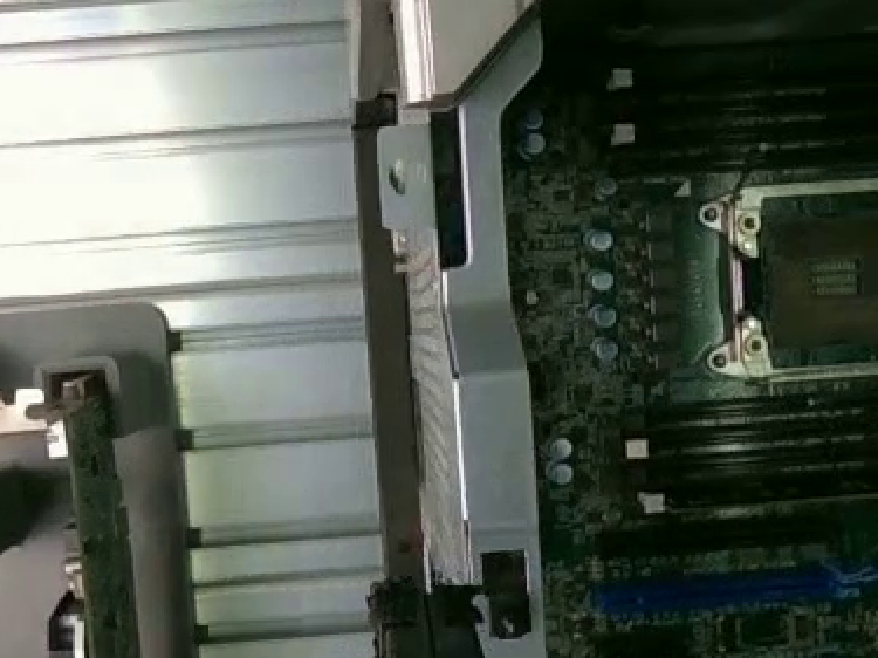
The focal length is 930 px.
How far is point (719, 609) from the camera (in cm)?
35.7
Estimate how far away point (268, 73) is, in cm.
36.8
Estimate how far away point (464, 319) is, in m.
0.21
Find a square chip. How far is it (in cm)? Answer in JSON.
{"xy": [837, 251], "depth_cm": 35.4}
